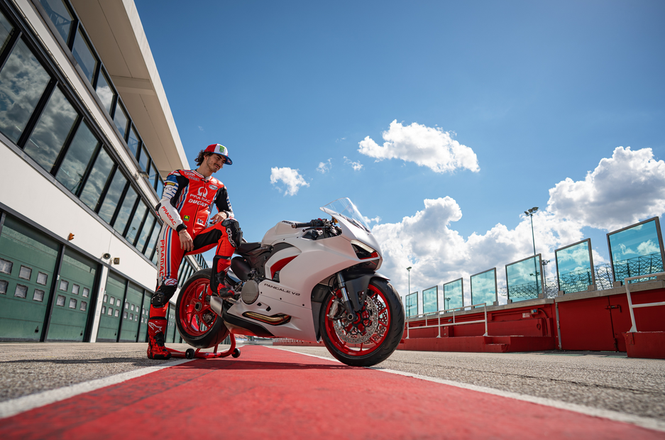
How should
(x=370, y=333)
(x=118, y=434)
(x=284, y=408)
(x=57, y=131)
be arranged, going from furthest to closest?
1. (x=57, y=131)
2. (x=370, y=333)
3. (x=284, y=408)
4. (x=118, y=434)

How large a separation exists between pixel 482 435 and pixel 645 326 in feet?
43.7

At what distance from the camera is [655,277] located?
1094 cm

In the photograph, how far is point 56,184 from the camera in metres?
9.84

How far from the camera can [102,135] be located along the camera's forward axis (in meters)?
11.6

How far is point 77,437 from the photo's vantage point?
2.63 ft

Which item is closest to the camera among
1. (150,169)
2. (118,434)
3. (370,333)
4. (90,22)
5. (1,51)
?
(118,434)

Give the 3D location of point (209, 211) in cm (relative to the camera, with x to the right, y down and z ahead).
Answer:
(-139, -10, 416)

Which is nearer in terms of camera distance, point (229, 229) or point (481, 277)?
point (229, 229)

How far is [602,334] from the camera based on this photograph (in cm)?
1226

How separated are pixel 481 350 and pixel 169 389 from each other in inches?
473

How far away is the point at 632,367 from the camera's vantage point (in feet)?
12.8

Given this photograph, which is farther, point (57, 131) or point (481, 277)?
point (481, 277)

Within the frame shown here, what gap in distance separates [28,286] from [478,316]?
17.7 meters

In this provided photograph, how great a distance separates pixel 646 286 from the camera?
10.9m

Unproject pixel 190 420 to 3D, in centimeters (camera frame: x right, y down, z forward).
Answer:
(-38, 53, 98)

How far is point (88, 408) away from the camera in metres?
1.09

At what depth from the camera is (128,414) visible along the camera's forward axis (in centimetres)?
102

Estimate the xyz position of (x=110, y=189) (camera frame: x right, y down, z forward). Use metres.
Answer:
(-8.08, -1.10, 13.38)

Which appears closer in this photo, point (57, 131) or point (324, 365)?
point (324, 365)

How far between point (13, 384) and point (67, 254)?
37.2 feet

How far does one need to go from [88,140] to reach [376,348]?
37.7 ft

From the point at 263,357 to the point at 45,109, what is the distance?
8.03m
